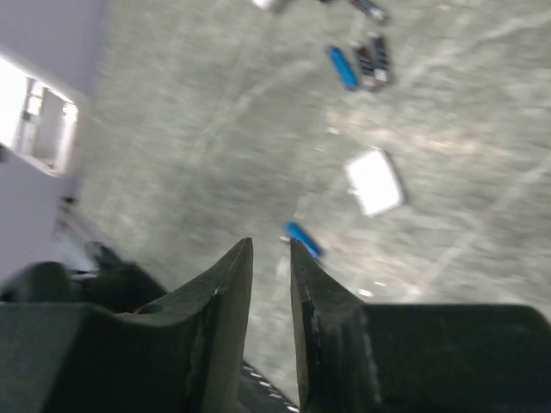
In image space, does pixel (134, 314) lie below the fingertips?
yes
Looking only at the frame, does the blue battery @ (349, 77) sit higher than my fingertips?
yes
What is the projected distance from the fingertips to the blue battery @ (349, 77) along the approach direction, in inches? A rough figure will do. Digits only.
7
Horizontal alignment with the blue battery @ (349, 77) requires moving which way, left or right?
right
